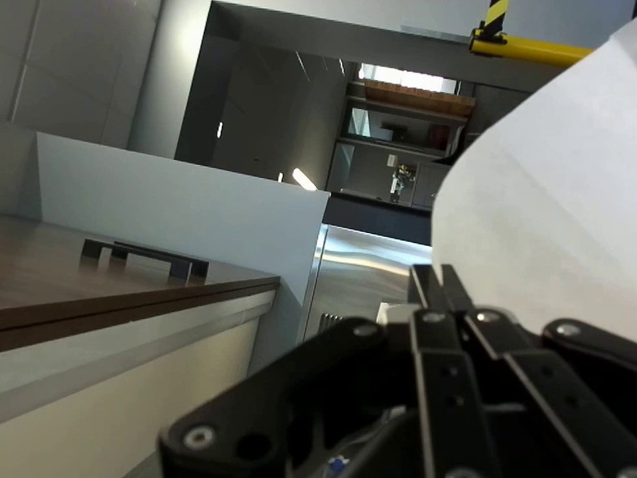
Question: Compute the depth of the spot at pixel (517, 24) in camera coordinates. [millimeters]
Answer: 2829 mm.

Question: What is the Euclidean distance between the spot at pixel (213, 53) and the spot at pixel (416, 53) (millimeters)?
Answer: 1382 mm.

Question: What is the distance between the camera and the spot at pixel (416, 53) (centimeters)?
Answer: 300.3 cm.

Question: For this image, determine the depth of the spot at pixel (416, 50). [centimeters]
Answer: 294.0 cm.

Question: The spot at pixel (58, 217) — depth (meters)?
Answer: 1.902 m.

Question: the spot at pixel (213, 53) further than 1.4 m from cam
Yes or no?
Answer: Yes.

